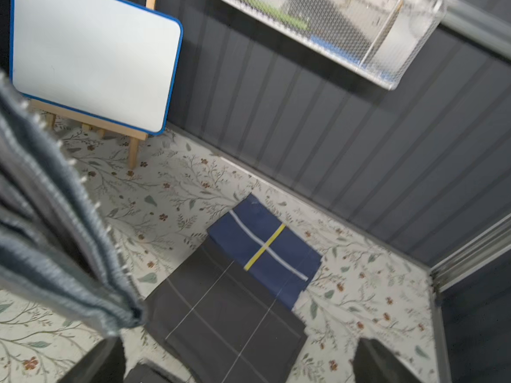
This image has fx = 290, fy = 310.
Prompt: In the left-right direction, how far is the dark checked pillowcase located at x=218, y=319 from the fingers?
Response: 41 mm left

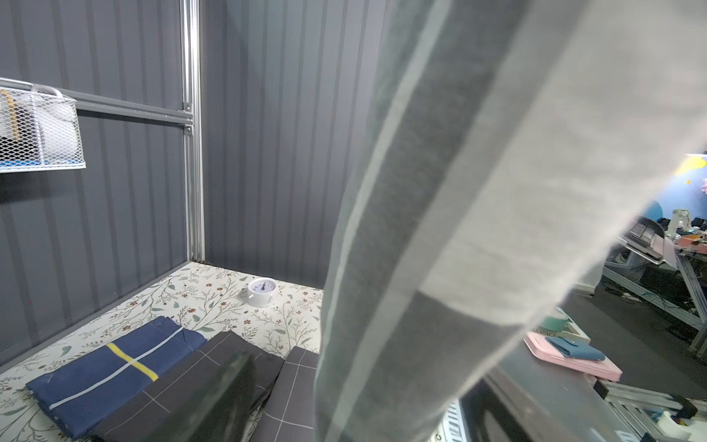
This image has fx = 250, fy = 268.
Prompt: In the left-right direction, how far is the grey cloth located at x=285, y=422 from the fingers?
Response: 112 mm left

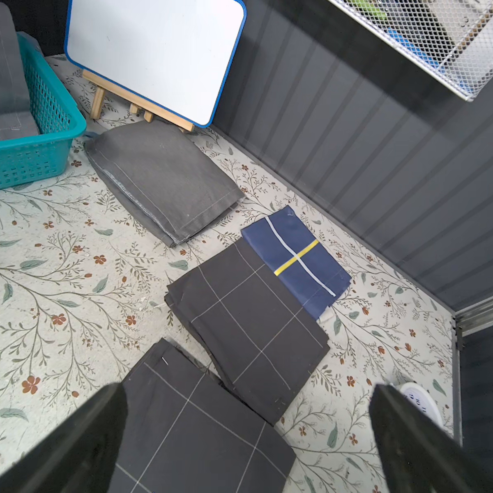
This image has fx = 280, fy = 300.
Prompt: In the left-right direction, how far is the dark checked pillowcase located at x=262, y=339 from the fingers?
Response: 13 mm right

